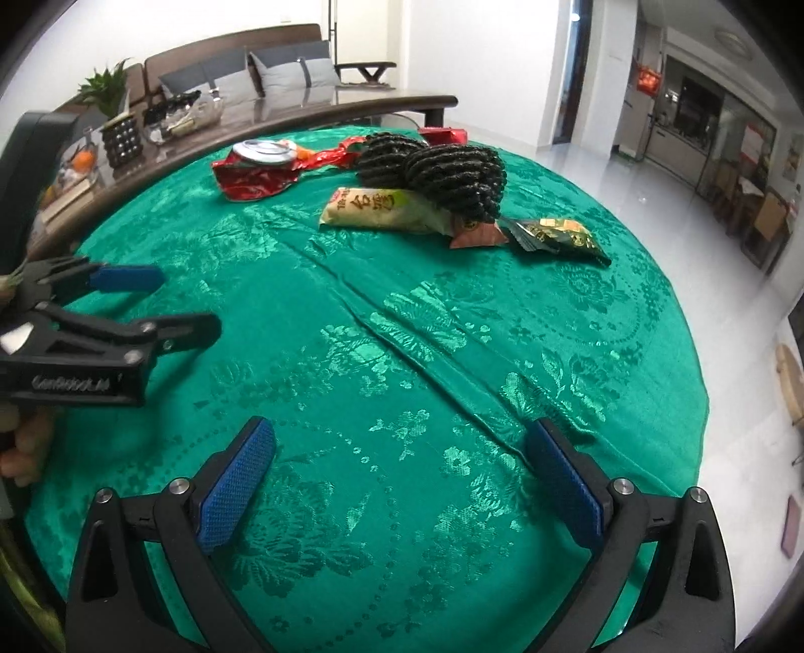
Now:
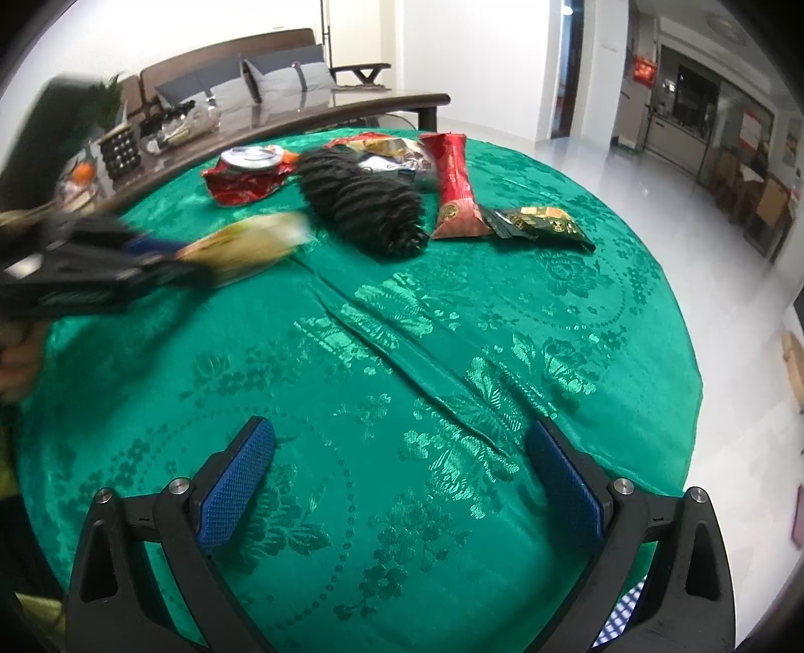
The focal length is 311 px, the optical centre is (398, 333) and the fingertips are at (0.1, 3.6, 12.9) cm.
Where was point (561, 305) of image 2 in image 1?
[584, 321]
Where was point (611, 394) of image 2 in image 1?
[630, 411]
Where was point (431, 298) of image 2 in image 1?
[461, 309]
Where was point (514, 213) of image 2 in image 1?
[534, 225]
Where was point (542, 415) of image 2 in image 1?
[573, 430]
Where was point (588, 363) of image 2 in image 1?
[610, 380]
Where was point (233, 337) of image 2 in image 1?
[253, 343]
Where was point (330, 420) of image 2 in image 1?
[366, 436]
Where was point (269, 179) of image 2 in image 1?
[282, 175]
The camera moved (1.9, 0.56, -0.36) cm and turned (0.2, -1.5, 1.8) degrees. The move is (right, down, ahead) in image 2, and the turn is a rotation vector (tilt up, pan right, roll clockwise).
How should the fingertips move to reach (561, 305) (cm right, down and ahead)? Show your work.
In image 1: (584, 321)
Lens distortion: too large to triangulate
Estimated depth ≈ 15.7 cm
Right of the camera ≈ 9.1 cm
Down from the camera ≈ -1.5 cm
From the fingertips = (right, down, depth) - fingertips = (9.1, -1.5, 15.7) - (0.1, 3.6, 12.9) = (9.0, -5.1, 2.8) cm
Is that point where the fingertips would close? no
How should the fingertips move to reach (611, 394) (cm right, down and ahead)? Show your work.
In image 1: (630, 411)
Lens distortion: too large to triangulate
Estimated depth ≈ 11.6 cm
Right of the camera ≈ 9.8 cm
Down from the camera ≈ 2.8 cm
From the fingertips = (right, down, depth) - fingertips = (9.8, 2.8, 11.6) - (0.1, 3.6, 12.9) = (9.7, -0.8, -1.3) cm
Is that point where the fingertips would close? no
